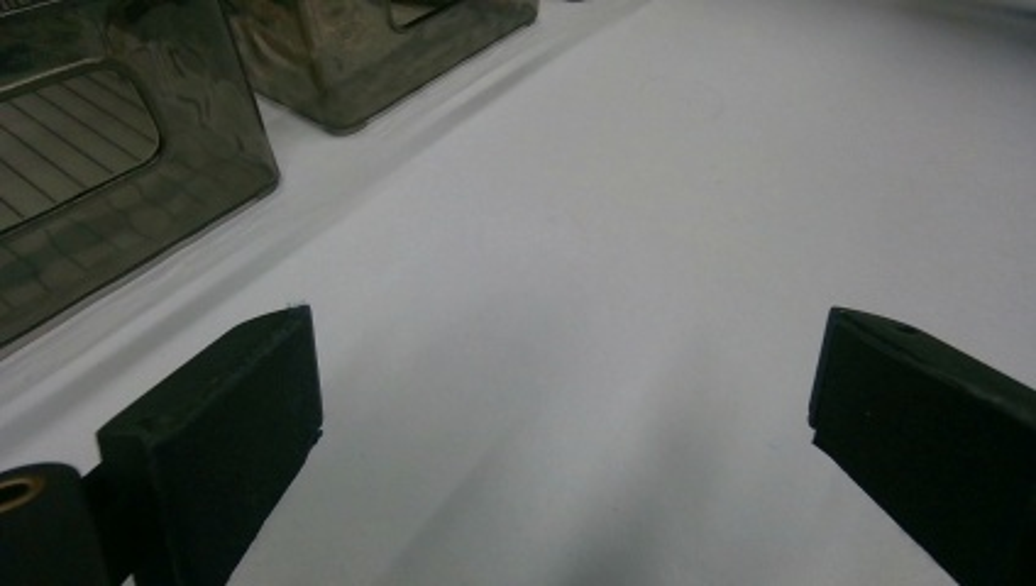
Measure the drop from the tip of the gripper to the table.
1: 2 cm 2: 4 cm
2: 4 cm

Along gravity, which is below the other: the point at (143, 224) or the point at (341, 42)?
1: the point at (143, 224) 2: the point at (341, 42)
1: the point at (143, 224)

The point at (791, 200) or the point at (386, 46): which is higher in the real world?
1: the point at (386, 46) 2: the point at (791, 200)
1: the point at (386, 46)

